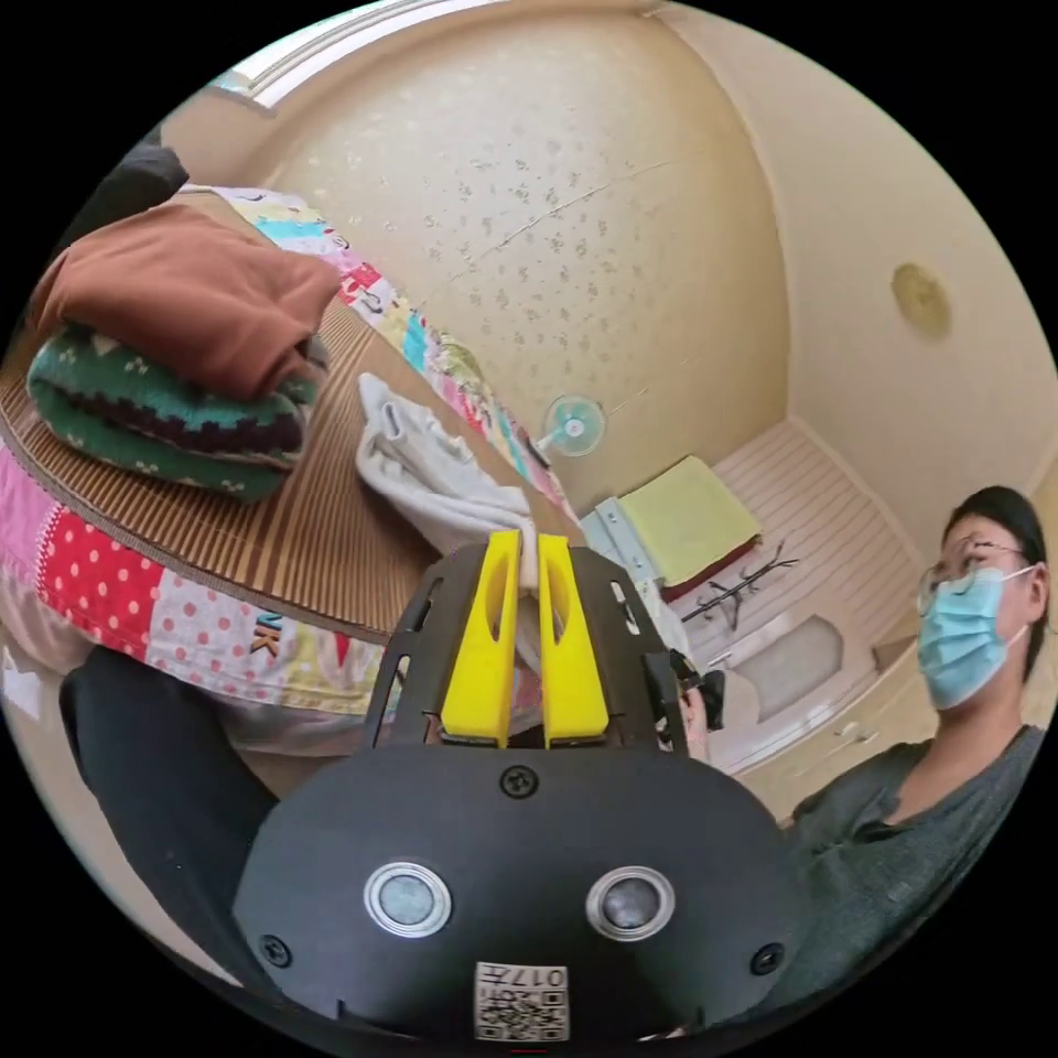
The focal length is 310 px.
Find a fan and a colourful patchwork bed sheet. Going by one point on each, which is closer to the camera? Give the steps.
Fan: at (574, 424), depth ≈ 183.7 cm
Colourful patchwork bed sheet: at (336, 673), depth ≈ 24.1 cm
Depths: 24.1 < 183.7
Closer to the camera: colourful patchwork bed sheet
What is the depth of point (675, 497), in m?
2.72
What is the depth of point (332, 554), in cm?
29.5
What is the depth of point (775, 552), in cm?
231.6
